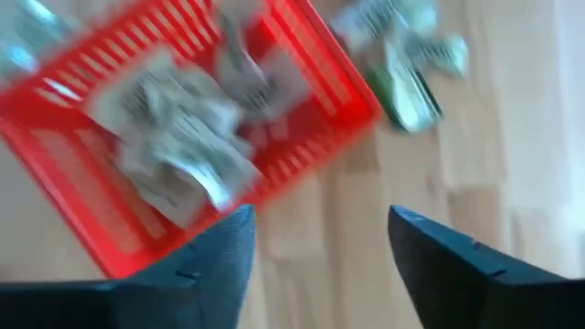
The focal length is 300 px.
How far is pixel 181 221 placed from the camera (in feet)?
0.611

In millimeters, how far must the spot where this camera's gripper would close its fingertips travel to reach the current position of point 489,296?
58

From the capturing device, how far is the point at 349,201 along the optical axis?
19.9 centimetres

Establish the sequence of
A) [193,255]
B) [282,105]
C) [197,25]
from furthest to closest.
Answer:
[282,105], [197,25], [193,255]

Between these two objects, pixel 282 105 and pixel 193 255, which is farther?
pixel 282 105

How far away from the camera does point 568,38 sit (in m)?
0.203

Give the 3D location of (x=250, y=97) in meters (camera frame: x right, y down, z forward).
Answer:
(-0.028, -0.042, 0.184)

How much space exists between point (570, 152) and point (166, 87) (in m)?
0.267

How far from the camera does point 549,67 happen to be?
7.99 inches

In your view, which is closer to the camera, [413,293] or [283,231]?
[413,293]

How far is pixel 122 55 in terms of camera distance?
154 millimetres

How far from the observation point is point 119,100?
170 millimetres

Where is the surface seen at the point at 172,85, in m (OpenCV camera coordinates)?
(-0.072, -0.046, 0.171)

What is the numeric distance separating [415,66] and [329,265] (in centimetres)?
14.5

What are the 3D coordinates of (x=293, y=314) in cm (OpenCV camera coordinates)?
(-0.2, 10.0, 19.8)

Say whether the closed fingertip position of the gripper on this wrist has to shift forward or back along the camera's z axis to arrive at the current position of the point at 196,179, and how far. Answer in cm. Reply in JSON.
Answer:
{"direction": "forward", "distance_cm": 5.5}

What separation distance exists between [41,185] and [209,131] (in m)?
0.083

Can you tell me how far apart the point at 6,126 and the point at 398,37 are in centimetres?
21.9

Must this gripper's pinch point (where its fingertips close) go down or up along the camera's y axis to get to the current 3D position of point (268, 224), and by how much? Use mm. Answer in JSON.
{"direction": "down", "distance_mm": 20}

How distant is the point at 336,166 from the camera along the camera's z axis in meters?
0.199

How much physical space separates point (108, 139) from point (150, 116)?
36 millimetres

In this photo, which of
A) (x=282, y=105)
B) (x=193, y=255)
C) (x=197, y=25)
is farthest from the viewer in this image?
(x=282, y=105)

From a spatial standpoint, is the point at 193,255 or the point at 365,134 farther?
the point at 365,134

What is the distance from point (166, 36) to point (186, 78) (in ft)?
0.080

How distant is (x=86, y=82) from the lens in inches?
6.08

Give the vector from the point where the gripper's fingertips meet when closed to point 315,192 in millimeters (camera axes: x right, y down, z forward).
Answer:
(2, -1, 89)

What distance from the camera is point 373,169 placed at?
200mm
